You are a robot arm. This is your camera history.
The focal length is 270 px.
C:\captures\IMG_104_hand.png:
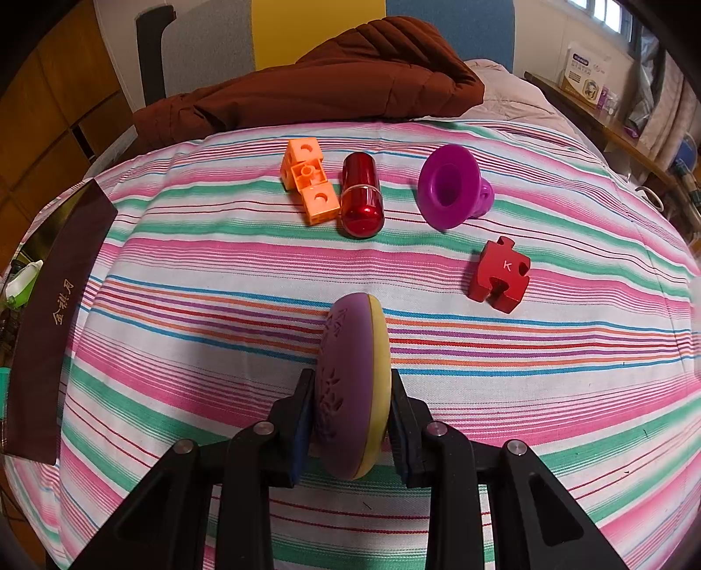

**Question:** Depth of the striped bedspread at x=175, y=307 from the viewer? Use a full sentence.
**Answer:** Relative to the camera, the striped bedspread at x=175, y=307 sits at a depth of 0.14 m.

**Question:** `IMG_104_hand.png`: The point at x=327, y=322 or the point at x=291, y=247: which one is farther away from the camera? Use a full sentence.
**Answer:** Of the point at x=327, y=322 and the point at x=291, y=247, the more remote from the camera is the point at x=291, y=247.

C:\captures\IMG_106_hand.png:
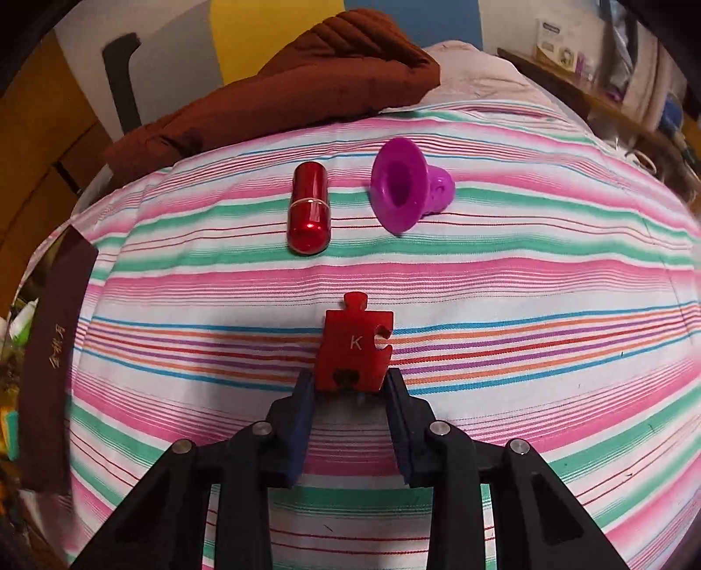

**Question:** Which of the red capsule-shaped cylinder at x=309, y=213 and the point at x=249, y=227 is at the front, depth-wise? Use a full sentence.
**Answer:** Looking at the red capsule-shaped cylinder at x=309, y=213 and the point at x=249, y=227, the camera sits closer to the red capsule-shaped cylinder at x=309, y=213.

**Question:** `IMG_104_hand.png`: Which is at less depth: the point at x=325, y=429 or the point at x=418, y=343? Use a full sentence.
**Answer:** Comparing the point at x=325, y=429 with the point at x=418, y=343, the nearer to the camera is the point at x=325, y=429.

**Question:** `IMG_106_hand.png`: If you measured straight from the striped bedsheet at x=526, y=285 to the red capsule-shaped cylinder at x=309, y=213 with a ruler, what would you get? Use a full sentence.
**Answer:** A string stretched from the striped bedsheet at x=526, y=285 to the red capsule-shaped cylinder at x=309, y=213 would measure 0.13 m.

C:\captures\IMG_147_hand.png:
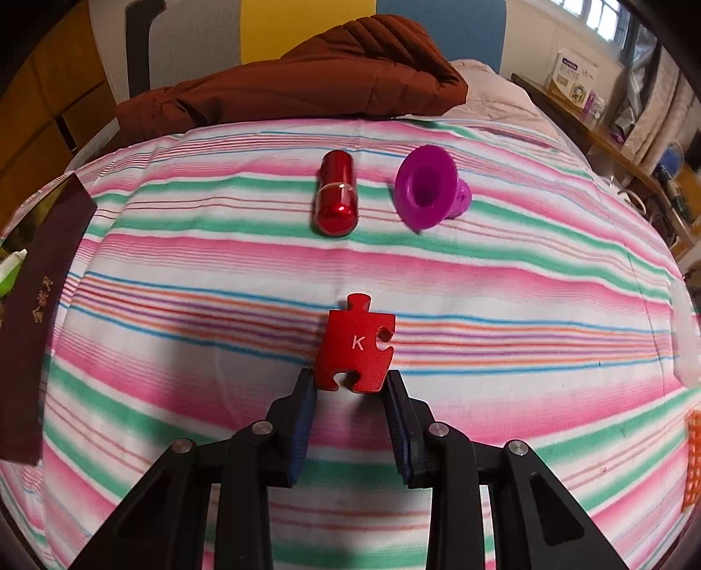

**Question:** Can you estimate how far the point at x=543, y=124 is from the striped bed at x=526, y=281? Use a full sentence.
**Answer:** Measured in 3D, the distance from the striped bed at x=526, y=281 to the point at x=543, y=124 is 0.38 m.

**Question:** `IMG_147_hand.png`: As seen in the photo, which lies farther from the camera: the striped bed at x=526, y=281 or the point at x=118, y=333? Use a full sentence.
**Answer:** Comparing the striped bed at x=526, y=281 with the point at x=118, y=333, the object at greater depth is the striped bed at x=526, y=281.

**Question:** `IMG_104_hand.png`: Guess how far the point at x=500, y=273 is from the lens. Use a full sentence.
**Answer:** The camera is separated from the point at x=500, y=273 by 0.13 m.

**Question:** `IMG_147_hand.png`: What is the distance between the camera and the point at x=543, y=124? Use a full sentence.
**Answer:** The image puts the point at x=543, y=124 at a depth of 0.29 m.

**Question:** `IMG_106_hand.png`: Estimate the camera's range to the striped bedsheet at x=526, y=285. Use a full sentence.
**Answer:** The camera is separated from the striped bedsheet at x=526, y=285 by 0.13 m.

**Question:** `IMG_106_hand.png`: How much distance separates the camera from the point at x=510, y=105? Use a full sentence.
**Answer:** The depth at the point at x=510, y=105 is 0.23 m.

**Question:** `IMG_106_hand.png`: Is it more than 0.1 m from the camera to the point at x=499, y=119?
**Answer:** yes

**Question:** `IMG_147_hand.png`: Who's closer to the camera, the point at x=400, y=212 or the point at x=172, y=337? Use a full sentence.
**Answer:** Comparing the point at x=400, y=212 with the point at x=172, y=337, the nearer to the camera is the point at x=172, y=337.

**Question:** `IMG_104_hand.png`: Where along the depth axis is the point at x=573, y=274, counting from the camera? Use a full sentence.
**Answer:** From where the picture was taken, the point at x=573, y=274 is about 0.15 m away.

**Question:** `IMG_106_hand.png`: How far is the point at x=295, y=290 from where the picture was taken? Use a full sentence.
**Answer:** The distance from the camera to the point at x=295, y=290 is 0.15 m.

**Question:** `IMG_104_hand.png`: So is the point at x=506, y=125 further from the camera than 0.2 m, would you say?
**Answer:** yes

